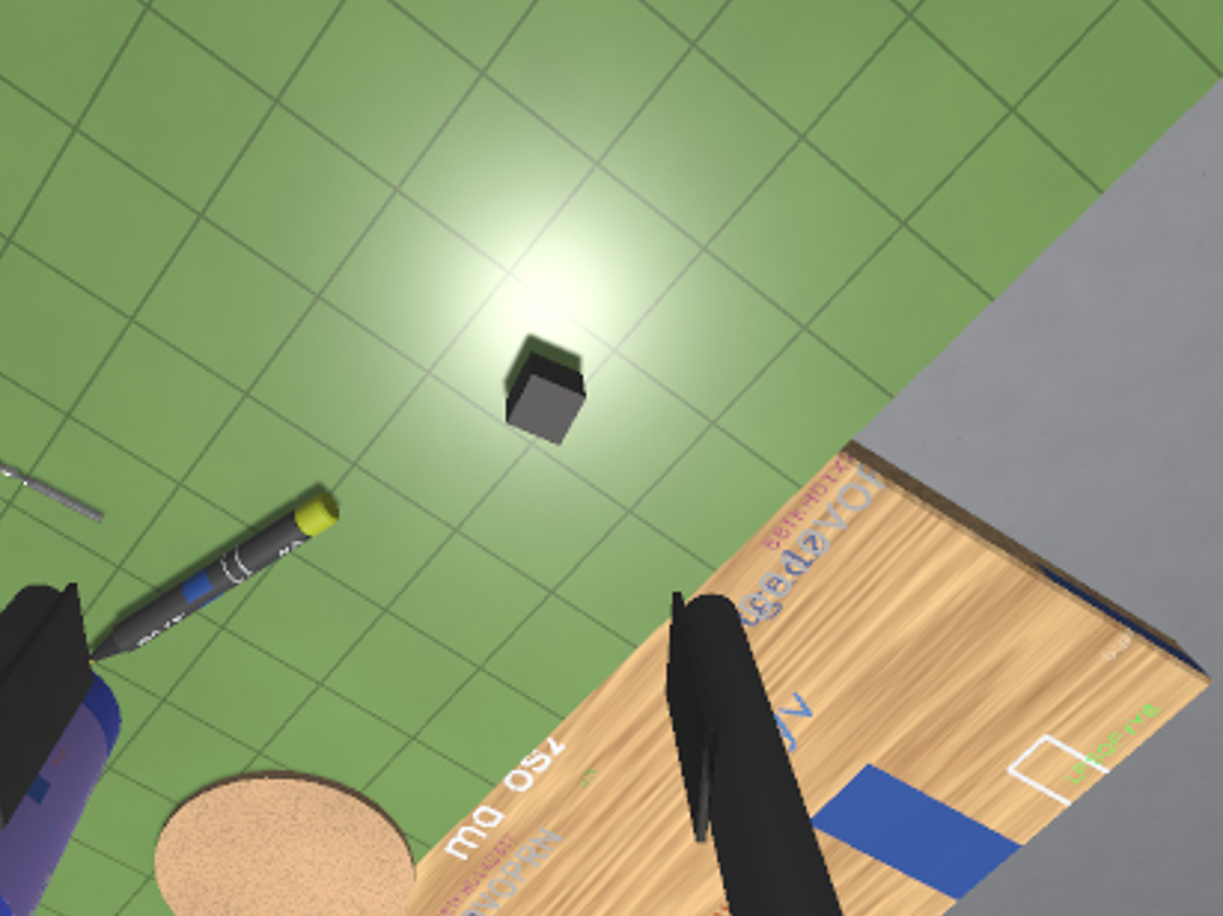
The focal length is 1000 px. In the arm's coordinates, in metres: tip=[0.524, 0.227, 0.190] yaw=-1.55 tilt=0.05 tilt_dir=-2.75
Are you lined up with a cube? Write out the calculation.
Cube: pixel (546, 400)
Spot straight below the gripper: (445, 253)
Gap right in the picture ≈ 0.031 m
Gap up in the picture ≈ -0.041 m
Picture right, in the arm's axes = (cos(yaw), sin(yaw)) = (cos(-1.55), sin(-1.55)) = (0.021, -1.000)
Picture up, in the arm's axes = (-sin(yaw), cos(yaw)) = (1.000, 0.021)
Move = gap right × picture right + gap up × picture up = 0.031 × (0.021, -1.000) + (-0.041) × (1.000, 0.021) = (-0.040, -0.032) m
New position = tip + move = (0.524, 0.227) + (-0.040, -0.032) = (0.484, 0.195) m
Distance to move = √((-0.040)² + (-0.032)²) = 0.051 m
Lined up (within 0.02 m)? 0.051 ≥ 0.02, so no
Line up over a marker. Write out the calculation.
Marker: pixel (221, 575)
Spot straight below the gripper: (445, 253)
Gap right in the picture ≈ -0.076 m
Gap up in the picture ≈ -0.109 m
Picture right, in the arm's axes = (cos(yaw), sin(yaw)) = (cos(-1.55), sin(-1.55)) = (0.021, -1.000)
Picture up, in the arm's axes = (-sin(yaw), cos(yaw)) = (1.000, 0.021)
Move = gap right × picture right + gap up × picture up = -0.076 × (0.021, -1.000) + (-0.109) × (1.000, 0.021) = (-0.111, 0.074) m
New position = tip + move = (0.524, 0.227) + (-0.111, 0.074) = (0.413, 0.301) m
Distance to move = √((-0.111)² + 0.074²) = 0.133 m
Already lined up (within 0.02 m)? 0.133 ≥ 0.02, so no
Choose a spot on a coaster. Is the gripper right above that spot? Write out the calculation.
Coaster: pixel (284, 860)
Spot straight below the gripper: (445, 253)
Gap right in the picture ≈ -0.068 m
Gap up in the picture ≈ -0.251 m
Picture right, in the arm's axes = (cos(yaw), sin(yaw)) = (cos(-1.55), sin(-1.55)) = (0.021, -1.000)
Picture up, in the arm's axes = (-sin(yaw), cos(yaw)) = (1.000, 0.021)
Move = gap right × picture right + gap up × picture up = -0.068 × (0.021, -1.000) + (-0.251) × (1.000, 0.021) = (-0.252, 0.063) m
New position = tip + move = (0.524, 0.227) + (-0.252, 0.063) = (0.272, 0.290) m
Distance to move = √((-0.252)² + 0.063²) = 0.260 m
Lined up (within 0.02 m)? 0.260 ≥ 0.02, so no
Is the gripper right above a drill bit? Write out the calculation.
Drill bit: pixel (25, 480)
Spot straight below the gripper: (445, 253)
Gap right in the picture ≈ -0.141 m
Gap up in the picture ≈ -0.078 m
Picture right, in the arm's axes = (cos(yaw), sin(yaw)) = (cos(-1.55), sin(-1.55)) = (0.021, -1.000)
Picture up, in the arm's axes = (-sin(yaw), cos(yaw)) = (1.000, 0.021)
Move = gap right × picture right + gap up × picture up = -0.141 × (0.021, -1.000) + (-0.078) × (1.000, 0.021) = (-0.081, 0.139) m
New position = tip + move = (0.524, 0.227) + (-0.081, 0.139) = (0.443, 0.366) m
Distance to move = √((-0.081)² + 0.139²) = 0.161 m
Lined up (within 0.02 m)? 0.161 ≥ 0.02, so no
